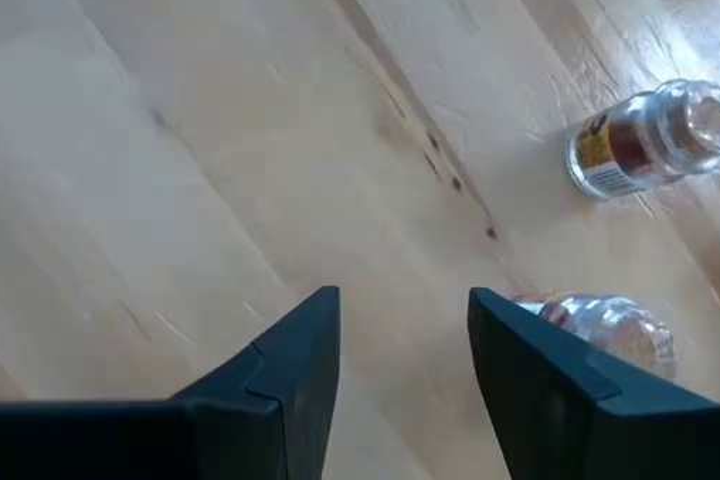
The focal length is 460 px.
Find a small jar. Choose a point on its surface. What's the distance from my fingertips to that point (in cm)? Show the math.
Where the fingertips would meet: pixel (409, 304), depth ≈ 10.9 cm
Small jar: pixel (659, 139), depth ≈ 17.9 cm
Forward = object depth - fingertip depth = 17.9 - 10.9 = 7.0 cm
Right of the fingertips ≈ 10.6 cm
Down from the fingertips ≈ -5.3 cm
Distance = √(forward² + right² + down²) = √(7.0² + 10.6² + (-5.3)²) = 13.8 cm
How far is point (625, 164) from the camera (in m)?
0.20
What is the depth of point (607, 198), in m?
0.22
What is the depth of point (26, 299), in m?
0.15
